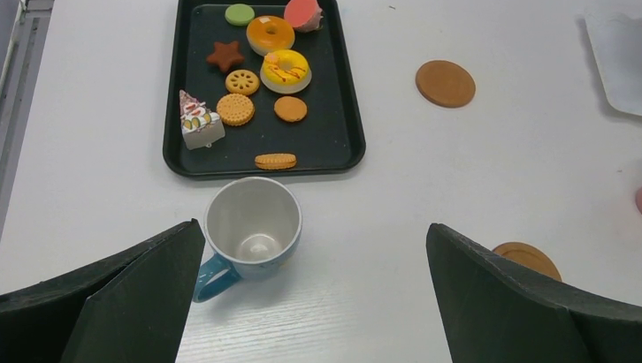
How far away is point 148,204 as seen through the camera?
1.424 feet

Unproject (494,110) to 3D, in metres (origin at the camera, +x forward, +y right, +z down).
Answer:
(0.555, 0.254, -0.103)

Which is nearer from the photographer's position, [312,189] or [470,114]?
[312,189]

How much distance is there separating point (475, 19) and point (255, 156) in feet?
1.517

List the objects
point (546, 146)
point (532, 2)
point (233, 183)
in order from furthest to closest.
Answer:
1. point (532, 2)
2. point (546, 146)
3. point (233, 183)

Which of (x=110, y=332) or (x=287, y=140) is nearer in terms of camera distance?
(x=110, y=332)

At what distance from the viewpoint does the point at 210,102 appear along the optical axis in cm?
51.0

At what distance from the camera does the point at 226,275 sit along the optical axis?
334 mm

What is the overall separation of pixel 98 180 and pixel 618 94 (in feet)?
2.456

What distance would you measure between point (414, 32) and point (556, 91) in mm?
241

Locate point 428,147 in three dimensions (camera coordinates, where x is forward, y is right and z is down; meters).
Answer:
(0.510, 0.144, -0.045)

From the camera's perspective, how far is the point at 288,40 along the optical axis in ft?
1.804

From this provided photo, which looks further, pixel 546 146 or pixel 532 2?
pixel 532 2

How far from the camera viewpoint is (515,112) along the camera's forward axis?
556 millimetres

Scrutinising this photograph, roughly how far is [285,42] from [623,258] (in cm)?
51.9

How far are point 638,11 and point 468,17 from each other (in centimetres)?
35.5

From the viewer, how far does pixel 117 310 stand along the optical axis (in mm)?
89

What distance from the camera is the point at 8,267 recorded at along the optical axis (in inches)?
15.23

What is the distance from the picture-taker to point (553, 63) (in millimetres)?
619

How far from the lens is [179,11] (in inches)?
22.26

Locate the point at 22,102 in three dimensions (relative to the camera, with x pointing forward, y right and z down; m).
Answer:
(0.509, -0.393, -0.105)

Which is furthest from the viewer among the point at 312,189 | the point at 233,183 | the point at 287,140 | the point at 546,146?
the point at 546,146

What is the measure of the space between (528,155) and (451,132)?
110mm
